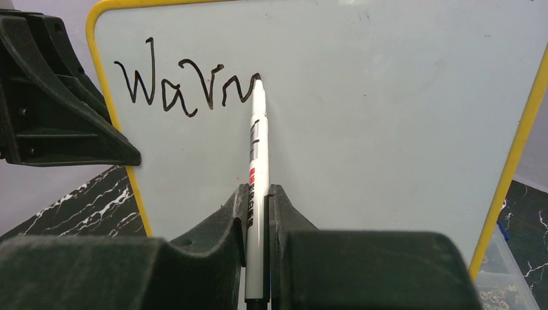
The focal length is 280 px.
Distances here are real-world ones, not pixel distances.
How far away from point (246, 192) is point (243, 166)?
0.270 ft

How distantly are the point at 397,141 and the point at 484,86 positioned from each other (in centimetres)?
5.4

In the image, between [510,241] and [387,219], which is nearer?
[387,219]

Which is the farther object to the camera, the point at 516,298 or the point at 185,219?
the point at 516,298

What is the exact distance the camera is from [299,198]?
212mm

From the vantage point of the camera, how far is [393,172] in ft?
0.611

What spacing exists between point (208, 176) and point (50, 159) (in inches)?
4.66

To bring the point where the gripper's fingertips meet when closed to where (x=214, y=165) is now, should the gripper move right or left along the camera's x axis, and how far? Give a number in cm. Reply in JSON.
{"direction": "left", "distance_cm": 3.8}

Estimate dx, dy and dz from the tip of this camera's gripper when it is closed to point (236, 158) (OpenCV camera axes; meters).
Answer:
(-0.020, -0.017, 0.059)

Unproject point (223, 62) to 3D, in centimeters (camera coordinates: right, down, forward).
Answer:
(-3.3, -6.1, 17.9)

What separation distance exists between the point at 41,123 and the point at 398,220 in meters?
0.269

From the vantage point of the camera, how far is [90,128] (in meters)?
0.208

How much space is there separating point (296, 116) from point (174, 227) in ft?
0.506

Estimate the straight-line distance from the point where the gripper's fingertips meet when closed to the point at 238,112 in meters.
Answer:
0.067

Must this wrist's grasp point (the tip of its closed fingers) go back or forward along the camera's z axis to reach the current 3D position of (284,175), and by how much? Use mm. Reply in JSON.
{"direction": "forward", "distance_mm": 57}

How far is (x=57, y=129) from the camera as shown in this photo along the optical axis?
205 millimetres

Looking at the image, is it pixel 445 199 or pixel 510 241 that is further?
pixel 510 241

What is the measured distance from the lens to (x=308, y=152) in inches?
7.63

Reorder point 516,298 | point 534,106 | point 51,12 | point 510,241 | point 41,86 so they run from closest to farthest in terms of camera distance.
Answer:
1. point 534,106
2. point 41,86
3. point 516,298
4. point 510,241
5. point 51,12

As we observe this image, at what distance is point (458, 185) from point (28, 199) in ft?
2.255

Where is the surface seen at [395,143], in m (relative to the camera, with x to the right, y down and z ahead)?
(0.077, -0.009, 0.177)

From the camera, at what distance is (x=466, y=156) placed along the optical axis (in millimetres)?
171

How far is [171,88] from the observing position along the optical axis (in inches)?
7.66

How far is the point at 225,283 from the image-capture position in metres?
0.069

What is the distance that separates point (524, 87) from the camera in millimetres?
148

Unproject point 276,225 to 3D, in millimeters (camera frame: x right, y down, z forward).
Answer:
(1, 21, 89)

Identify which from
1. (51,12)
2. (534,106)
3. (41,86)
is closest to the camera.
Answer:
(534,106)
